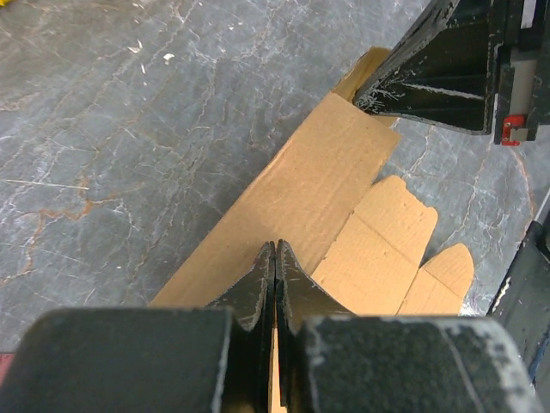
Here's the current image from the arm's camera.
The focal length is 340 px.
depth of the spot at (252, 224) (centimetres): 15.6
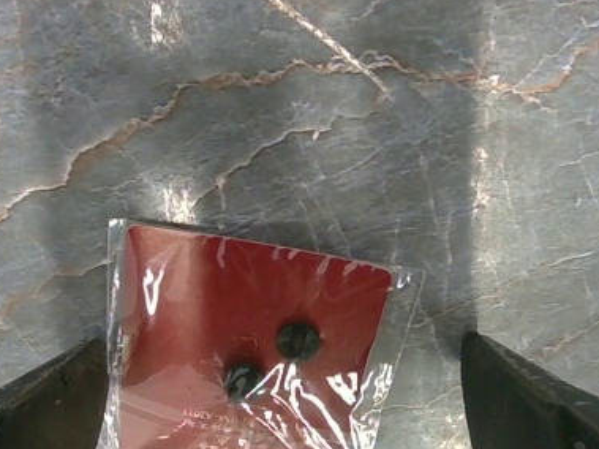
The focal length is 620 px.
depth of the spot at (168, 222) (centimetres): 13.6
